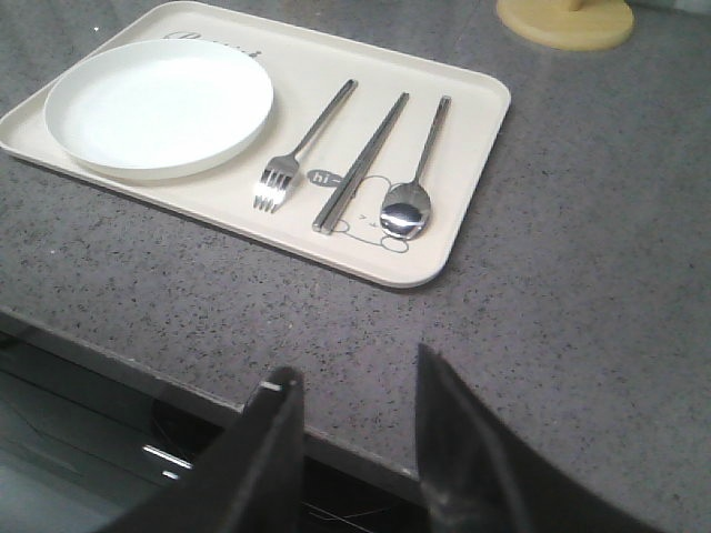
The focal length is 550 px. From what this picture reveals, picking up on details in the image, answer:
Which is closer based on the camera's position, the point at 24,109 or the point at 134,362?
the point at 134,362

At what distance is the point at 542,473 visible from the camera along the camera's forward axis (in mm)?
73

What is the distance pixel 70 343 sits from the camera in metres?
0.333

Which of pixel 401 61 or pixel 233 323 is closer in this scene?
pixel 233 323

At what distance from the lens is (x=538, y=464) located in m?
0.075

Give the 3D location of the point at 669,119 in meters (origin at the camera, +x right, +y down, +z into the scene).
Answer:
(0.289, -0.122, 0.503)

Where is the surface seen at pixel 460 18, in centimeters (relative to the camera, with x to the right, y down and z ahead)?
(12.1, -26.3, 61.5)

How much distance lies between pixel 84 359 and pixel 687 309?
388 mm

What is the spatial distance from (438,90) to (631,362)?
0.299 meters

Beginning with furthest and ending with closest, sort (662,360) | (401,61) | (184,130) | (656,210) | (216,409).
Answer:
(401,61)
(184,130)
(656,210)
(662,360)
(216,409)

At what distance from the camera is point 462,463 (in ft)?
0.261

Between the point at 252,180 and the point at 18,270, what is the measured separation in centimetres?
17.1

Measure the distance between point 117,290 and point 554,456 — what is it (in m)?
0.284

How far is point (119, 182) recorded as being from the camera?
1.377 ft

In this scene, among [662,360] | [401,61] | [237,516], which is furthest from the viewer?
[401,61]

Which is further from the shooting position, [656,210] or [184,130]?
[184,130]

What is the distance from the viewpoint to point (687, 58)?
575 millimetres

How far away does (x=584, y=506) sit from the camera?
0.065 meters

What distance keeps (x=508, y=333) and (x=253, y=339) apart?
161mm

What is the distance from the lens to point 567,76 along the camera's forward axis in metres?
0.545

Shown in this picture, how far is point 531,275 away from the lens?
0.380m

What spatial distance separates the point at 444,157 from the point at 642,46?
0.301 metres

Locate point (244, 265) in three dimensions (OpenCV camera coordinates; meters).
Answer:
(-0.074, 0.009, 0.377)
